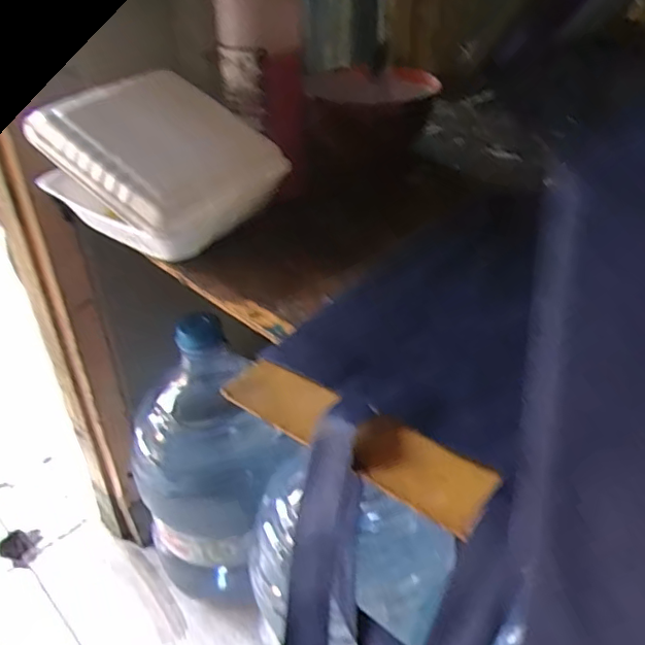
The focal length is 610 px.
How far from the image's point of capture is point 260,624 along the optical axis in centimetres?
91.4

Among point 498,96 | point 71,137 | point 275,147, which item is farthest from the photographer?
point 498,96

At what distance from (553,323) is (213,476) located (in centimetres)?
68.4

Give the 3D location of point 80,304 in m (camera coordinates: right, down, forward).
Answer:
(-0.315, -0.023, 0.795)

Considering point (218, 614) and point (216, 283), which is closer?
point (216, 283)

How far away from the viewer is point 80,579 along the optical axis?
1035 millimetres

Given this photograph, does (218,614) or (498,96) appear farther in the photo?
(498,96)

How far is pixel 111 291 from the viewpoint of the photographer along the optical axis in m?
0.78

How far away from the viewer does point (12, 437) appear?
4.185 feet

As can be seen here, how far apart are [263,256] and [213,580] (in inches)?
24.70

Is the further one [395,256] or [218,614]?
[218,614]

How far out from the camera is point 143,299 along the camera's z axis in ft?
2.62

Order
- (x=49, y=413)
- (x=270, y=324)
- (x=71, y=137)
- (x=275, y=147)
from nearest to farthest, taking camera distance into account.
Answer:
1. (x=270, y=324)
2. (x=71, y=137)
3. (x=275, y=147)
4. (x=49, y=413)

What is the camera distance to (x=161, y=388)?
0.87m

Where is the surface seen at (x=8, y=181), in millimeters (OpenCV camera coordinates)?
(-355, -159, 690)

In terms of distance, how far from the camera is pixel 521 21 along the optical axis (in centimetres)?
93.3

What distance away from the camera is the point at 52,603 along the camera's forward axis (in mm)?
1011

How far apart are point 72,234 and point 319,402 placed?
465 mm

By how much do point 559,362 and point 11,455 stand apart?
1.29 m

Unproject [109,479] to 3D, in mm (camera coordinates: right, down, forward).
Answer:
(-347, 257, 996)

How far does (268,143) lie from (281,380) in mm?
303

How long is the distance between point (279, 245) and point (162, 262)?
113 millimetres

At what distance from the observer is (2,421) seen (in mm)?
1301
